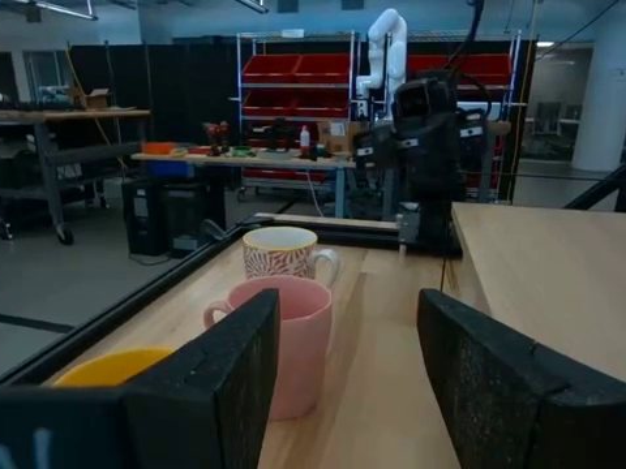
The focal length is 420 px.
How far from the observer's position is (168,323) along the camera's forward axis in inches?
19.58

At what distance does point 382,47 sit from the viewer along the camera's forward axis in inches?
112.55

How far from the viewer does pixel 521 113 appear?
3533mm

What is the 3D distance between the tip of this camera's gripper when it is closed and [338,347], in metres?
0.357

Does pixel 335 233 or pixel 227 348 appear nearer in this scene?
pixel 227 348

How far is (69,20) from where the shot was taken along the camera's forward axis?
4671 millimetres

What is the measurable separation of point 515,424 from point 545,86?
4986 mm

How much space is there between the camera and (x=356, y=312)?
1.734 feet

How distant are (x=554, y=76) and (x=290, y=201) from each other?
294.4cm

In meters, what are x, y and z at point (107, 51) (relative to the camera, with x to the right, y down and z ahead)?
(-2.117, -1.889, 4.355)

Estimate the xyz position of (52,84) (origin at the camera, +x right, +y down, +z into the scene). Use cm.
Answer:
(-298.2, -172.7, 483.8)

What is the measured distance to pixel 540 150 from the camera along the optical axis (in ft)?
14.011

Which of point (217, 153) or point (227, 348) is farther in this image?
point (217, 153)

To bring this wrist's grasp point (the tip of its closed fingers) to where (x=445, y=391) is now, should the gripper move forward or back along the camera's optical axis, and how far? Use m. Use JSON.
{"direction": "back", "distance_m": 0.019}

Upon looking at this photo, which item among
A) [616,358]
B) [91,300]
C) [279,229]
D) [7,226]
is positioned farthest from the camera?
[7,226]

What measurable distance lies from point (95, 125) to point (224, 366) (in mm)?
4178

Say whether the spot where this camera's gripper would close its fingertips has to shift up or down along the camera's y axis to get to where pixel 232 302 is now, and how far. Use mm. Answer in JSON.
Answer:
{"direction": "down", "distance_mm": 38}

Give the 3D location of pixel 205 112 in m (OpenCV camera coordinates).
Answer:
(-1.050, -1.191, 4.137)

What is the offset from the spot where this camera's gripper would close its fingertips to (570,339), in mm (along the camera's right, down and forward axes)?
(113, 30, 90)

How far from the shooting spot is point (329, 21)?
4.410 meters

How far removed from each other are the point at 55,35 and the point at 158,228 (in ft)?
10.180

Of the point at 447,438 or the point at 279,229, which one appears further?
the point at 279,229

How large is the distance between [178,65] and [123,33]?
1.072 m

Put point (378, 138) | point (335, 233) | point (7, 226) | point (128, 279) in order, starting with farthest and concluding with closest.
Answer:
1. point (7, 226)
2. point (128, 279)
3. point (335, 233)
4. point (378, 138)

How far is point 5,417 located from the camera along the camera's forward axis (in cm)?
3.5

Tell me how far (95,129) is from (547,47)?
434.6 cm

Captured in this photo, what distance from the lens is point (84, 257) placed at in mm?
3317
